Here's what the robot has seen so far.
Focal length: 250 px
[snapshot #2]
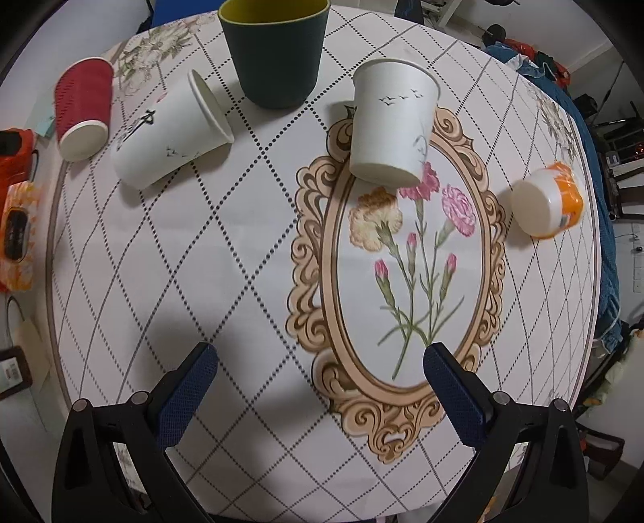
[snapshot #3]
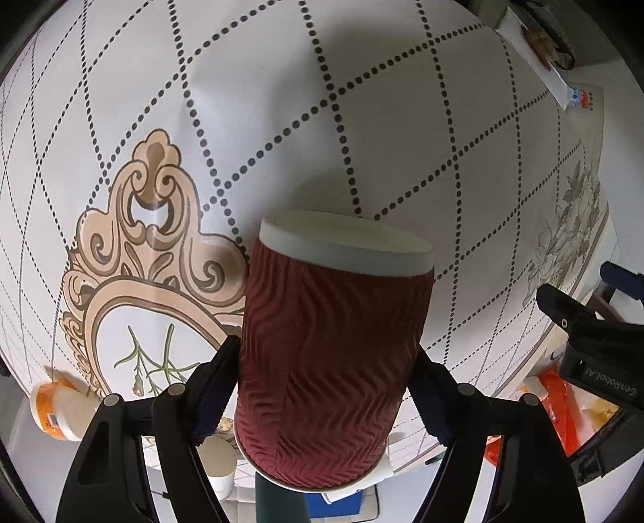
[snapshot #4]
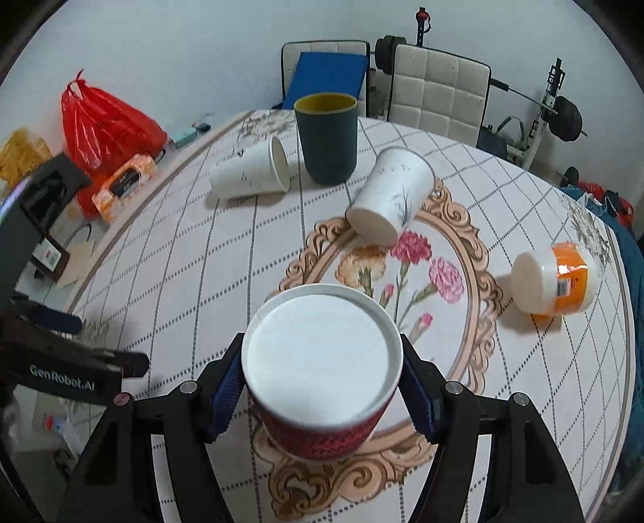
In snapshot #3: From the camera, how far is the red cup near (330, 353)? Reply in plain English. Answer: The depth is 2.7 inches.
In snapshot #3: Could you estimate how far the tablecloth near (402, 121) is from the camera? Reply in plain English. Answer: 3.1 inches, roughly.
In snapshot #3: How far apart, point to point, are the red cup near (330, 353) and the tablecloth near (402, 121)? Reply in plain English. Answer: Looks like 3.4 inches.
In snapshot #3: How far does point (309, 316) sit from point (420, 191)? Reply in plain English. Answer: My estimate is 2.8 inches.
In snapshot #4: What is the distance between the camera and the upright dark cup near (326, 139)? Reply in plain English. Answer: Close to 8.4 inches.
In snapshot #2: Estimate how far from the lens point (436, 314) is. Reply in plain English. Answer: The depth is 7.8 inches.
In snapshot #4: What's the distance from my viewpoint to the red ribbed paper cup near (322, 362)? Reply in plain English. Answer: 3.5 inches from the camera.
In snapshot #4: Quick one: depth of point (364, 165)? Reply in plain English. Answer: 11.6 inches, roughly.
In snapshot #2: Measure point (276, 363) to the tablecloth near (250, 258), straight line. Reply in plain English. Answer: roughly 3.3 inches
